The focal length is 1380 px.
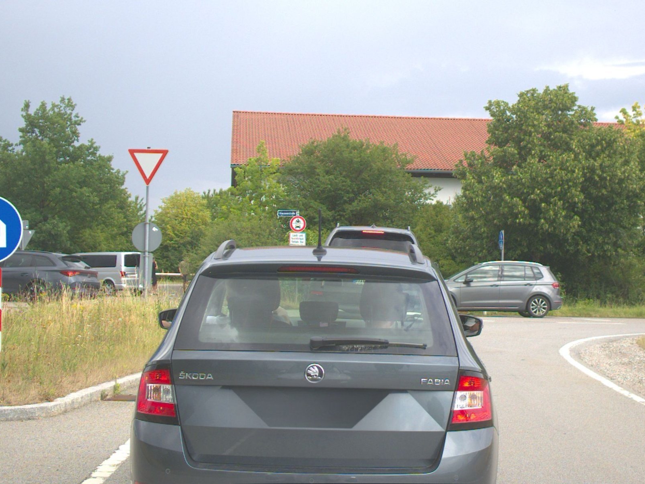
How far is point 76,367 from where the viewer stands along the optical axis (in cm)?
1325

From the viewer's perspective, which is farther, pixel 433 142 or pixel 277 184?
pixel 433 142

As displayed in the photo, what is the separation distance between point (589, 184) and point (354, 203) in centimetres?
1173

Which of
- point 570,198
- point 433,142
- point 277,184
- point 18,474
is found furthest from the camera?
point 433,142

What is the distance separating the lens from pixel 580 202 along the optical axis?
4895 centimetres

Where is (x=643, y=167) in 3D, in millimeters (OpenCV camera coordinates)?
(11613, -2684, 49816)

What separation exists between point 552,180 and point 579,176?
38.8 inches

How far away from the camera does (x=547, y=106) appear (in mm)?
51201

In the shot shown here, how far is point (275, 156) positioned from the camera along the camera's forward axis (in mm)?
61547

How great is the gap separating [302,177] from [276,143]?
3.82m

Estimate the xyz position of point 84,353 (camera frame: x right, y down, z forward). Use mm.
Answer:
(-2465, 1151, 14383)

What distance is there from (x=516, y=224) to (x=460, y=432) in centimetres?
4516

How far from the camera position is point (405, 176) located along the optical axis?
57166mm

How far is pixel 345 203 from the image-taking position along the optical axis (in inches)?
2275

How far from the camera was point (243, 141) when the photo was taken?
70.6 metres

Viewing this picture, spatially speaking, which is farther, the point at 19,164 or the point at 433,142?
the point at 433,142

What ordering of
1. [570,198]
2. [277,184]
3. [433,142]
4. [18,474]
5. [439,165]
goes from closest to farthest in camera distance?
[18,474] < [570,198] < [277,184] < [439,165] < [433,142]

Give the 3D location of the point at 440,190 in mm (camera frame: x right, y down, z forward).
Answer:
(5778, -2498, 67329)

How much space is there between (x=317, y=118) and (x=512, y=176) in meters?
29.6

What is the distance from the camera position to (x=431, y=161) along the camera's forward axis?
222 ft

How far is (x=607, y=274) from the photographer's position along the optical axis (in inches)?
2204

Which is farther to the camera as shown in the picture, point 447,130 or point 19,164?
point 447,130

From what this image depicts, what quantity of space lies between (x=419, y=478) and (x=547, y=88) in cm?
4726
